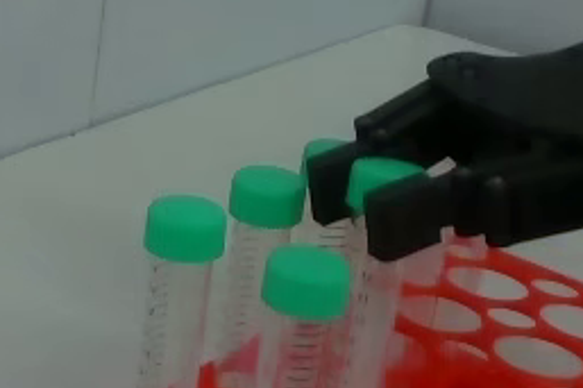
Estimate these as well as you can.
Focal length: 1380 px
Can you confirm whether the cap located at (307, 277) is narrower than 4 centimeters? Yes or no?
Yes.
Keeping the camera still, which direction would the test tube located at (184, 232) have to move to be centred left-to-right in the image? Answer left or right.
Right.
If the test tube were picked up and set down at the cap located at (307, 277), which way would it have moved across the image: left or right?
Right.
